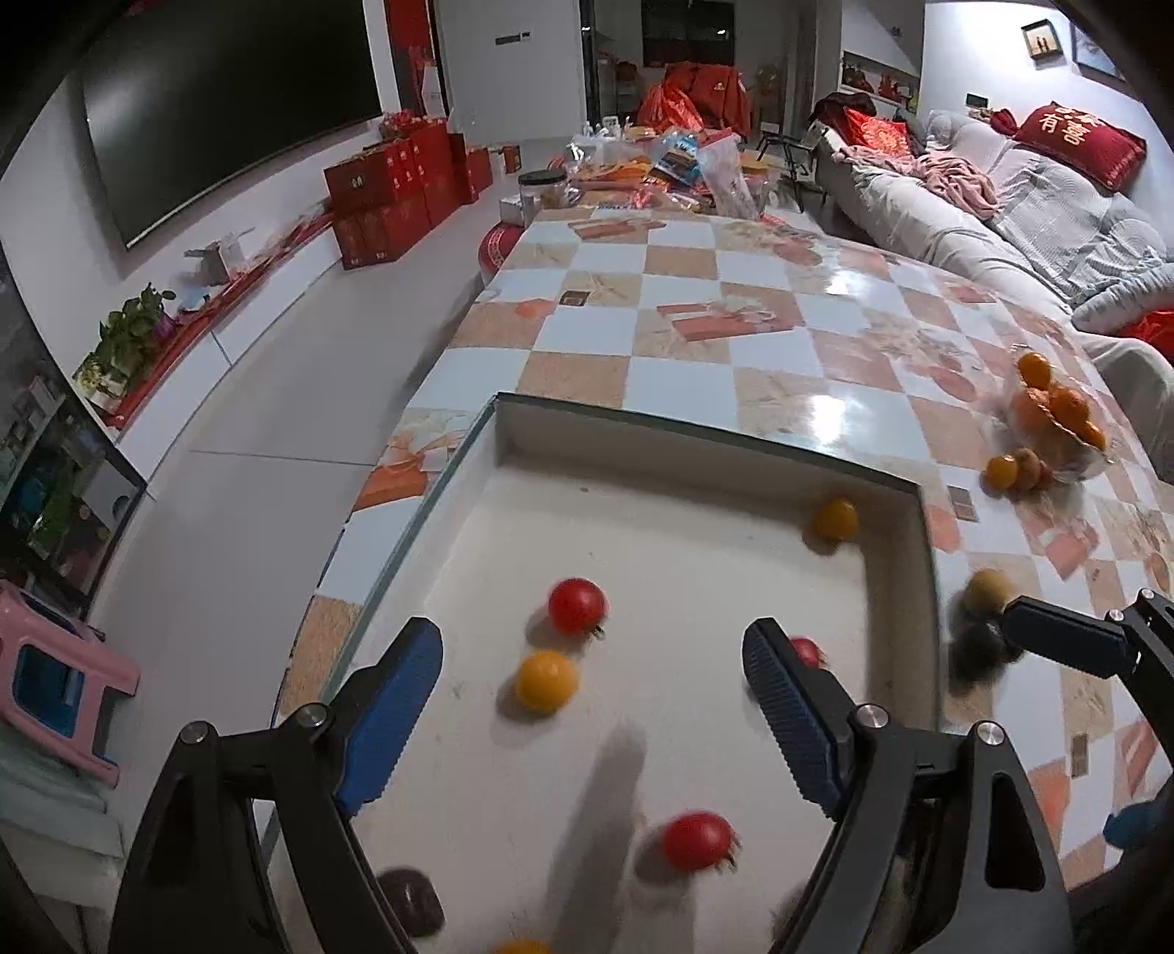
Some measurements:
Quick check: the red cherry tomato at (577, 607) wider than 1 centimeter? (yes/no)
yes

How far is the red cherry tomato at (577, 607) from me, looking through this camera? A rough figure will do.
16 centimeters

